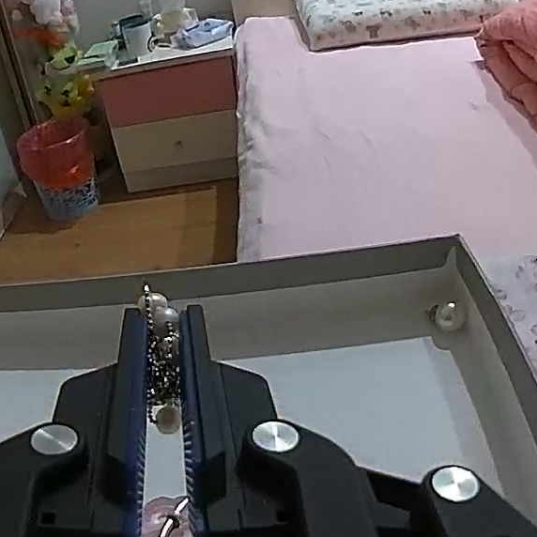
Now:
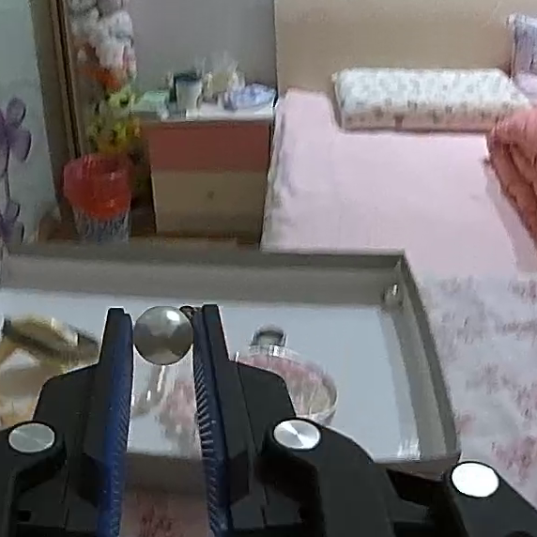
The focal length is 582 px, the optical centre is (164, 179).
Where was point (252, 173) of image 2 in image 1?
[219, 113]
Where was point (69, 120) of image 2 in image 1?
[17, 86]
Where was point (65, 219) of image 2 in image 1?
[29, 194]
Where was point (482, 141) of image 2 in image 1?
[469, 42]
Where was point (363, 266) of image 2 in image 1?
[404, 264]
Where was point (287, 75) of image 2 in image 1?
[243, 2]
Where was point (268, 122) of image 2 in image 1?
[229, 54]
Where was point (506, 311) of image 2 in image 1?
out of view
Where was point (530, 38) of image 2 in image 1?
out of view
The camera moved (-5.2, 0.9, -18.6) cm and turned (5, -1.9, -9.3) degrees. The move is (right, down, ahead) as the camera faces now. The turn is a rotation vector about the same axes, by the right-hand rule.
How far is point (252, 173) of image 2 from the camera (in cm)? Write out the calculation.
Match in image 1: (219, 113)
Lens distortion: small
Without the rotation = (219, 113) rotated by (-5, 1.9, 9.3) degrees = (244, 175)
Parallax in x = 244 - 252 = -8 px, too small to triangulate
Estimated depth ~ 201.3 cm
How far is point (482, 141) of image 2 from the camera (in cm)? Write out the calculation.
Match in image 1: (469, 42)
Lens distortion: too large to triangulate
Estimated depth ~ 153.9 cm
